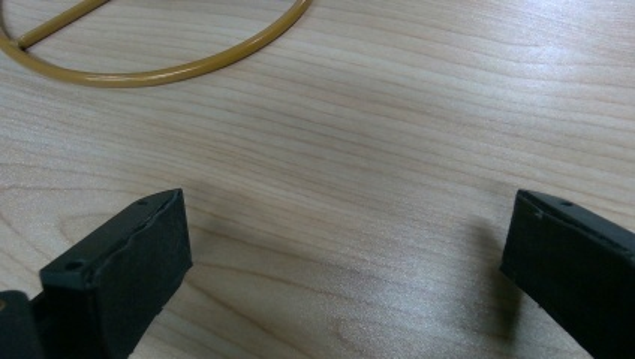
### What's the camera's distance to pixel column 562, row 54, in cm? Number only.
13.8

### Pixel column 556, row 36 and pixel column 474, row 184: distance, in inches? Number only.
3.3

